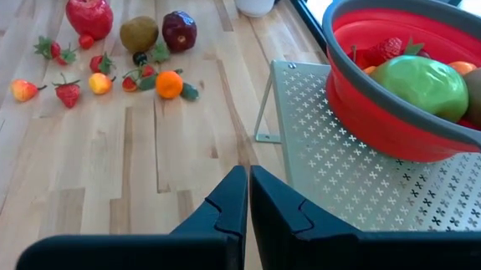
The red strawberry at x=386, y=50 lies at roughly 27.6 centimetres from the camera.
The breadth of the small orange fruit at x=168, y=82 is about 4.2 centimetres.
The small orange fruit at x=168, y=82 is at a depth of 42.3 centimetres.
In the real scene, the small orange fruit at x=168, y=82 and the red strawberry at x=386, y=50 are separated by 29.2 centimetres, point to point.
